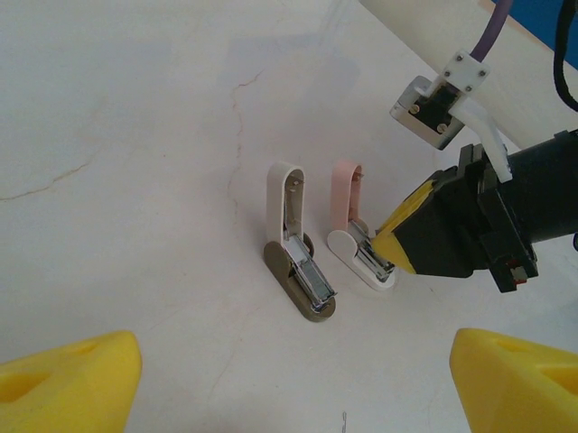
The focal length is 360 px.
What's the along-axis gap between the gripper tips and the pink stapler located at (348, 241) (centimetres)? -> 17.8 centimetres
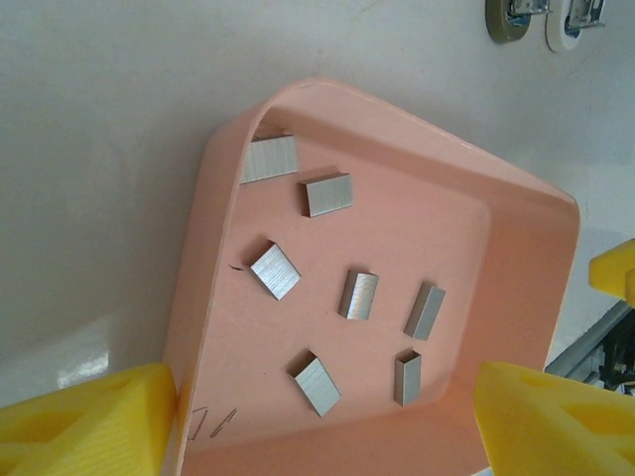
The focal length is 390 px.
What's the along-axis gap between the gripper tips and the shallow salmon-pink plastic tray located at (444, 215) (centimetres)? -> 11.1 centimetres
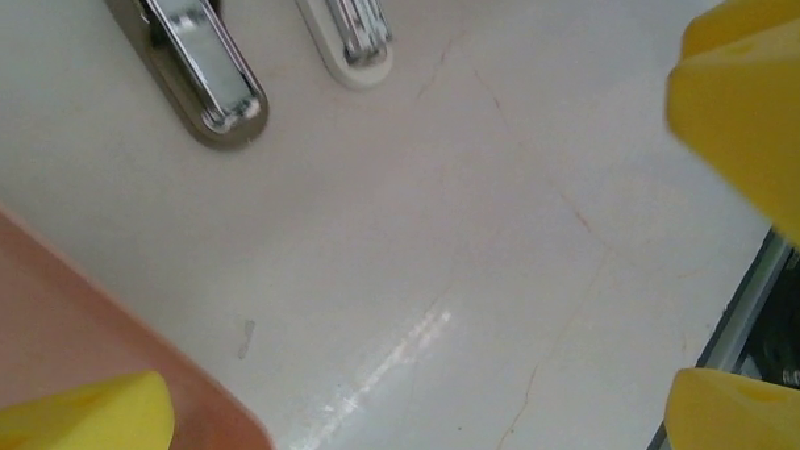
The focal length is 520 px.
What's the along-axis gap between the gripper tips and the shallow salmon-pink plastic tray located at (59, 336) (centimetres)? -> 4.4 centimetres
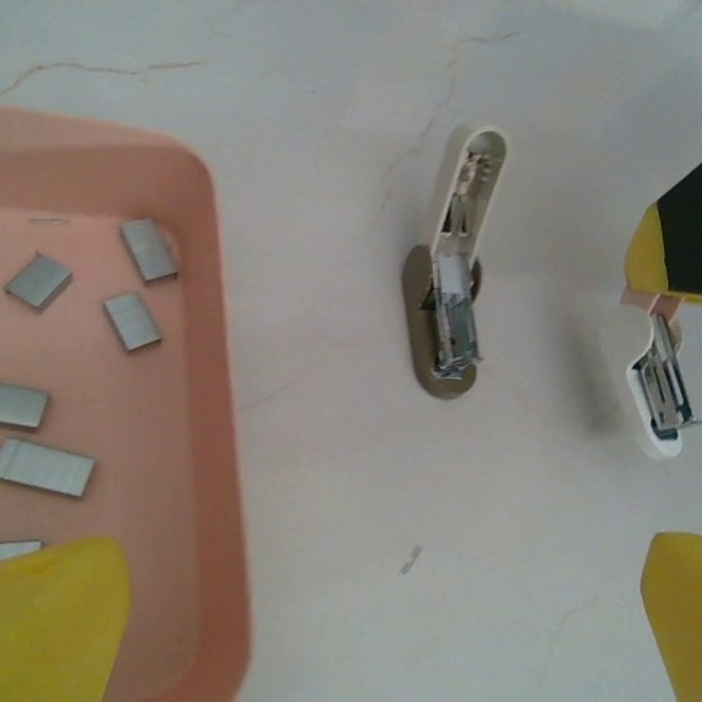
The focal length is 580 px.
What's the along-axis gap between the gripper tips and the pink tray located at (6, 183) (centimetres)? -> 13.1 centimetres
